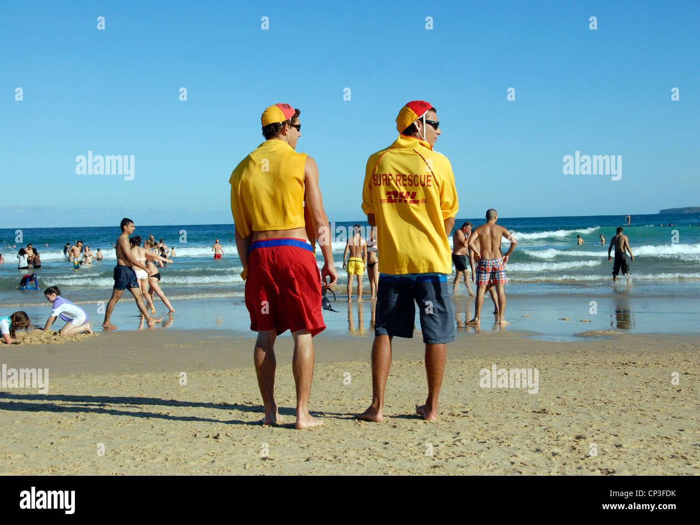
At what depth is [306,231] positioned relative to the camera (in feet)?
13.1

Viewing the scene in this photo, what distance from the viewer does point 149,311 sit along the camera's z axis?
12.4 m

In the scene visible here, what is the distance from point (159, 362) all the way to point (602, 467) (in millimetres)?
5219

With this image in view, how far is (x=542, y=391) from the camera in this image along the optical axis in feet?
16.3

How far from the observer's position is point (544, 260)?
30942 mm

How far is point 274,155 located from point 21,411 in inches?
108

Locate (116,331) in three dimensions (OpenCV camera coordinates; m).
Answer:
(-3.74, 1.10, 9.72)

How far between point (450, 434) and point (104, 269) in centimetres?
2588

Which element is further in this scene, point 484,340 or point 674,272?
point 674,272

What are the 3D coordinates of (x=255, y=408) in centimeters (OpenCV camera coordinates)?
(-71, 110, 458)

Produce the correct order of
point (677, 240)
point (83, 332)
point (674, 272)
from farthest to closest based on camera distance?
point (677, 240) → point (674, 272) → point (83, 332)

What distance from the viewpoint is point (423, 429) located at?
3844 mm

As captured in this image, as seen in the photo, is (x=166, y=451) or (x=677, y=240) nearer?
(x=166, y=451)

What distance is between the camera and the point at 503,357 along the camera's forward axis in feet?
22.3

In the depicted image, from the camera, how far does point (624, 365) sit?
20.0 ft

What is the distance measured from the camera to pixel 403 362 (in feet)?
21.1

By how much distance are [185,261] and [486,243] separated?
2586cm

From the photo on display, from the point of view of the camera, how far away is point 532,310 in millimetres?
11630

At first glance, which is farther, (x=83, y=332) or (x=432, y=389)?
(x=83, y=332)

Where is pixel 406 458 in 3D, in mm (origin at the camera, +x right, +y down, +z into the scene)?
(303, 1057, 3286)

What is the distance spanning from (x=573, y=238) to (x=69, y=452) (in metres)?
50.6

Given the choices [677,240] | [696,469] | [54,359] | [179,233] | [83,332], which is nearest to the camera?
[696,469]

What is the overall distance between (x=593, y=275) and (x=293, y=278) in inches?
722
